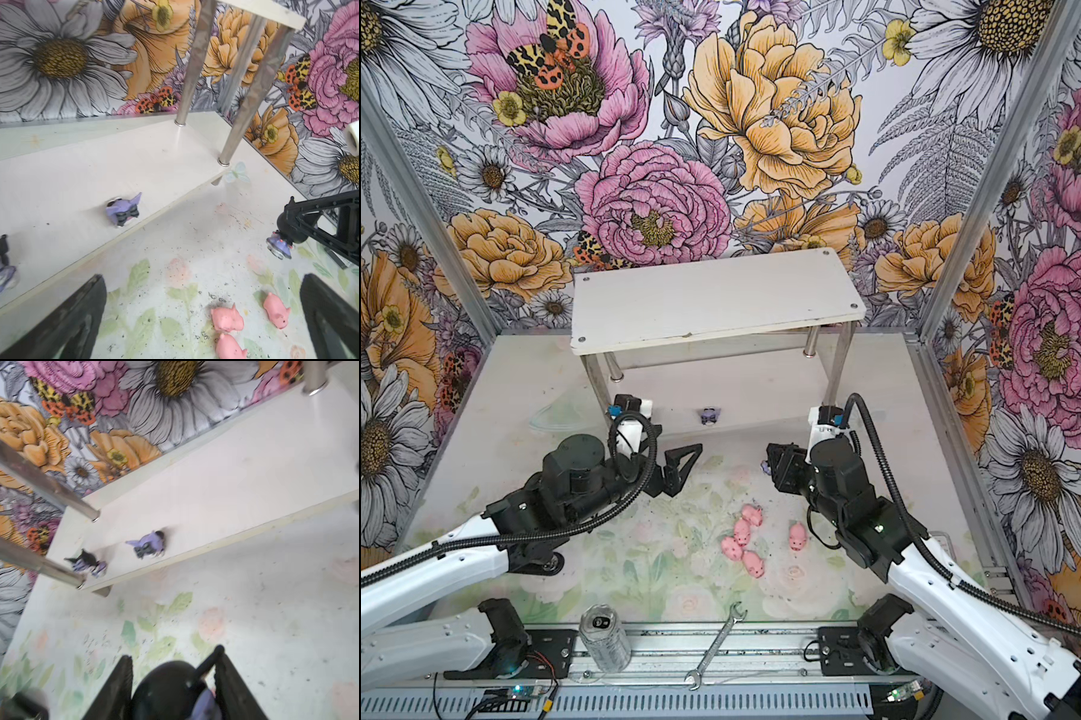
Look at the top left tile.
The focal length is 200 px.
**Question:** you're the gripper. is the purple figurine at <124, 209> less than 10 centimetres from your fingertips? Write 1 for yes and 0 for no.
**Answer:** 0

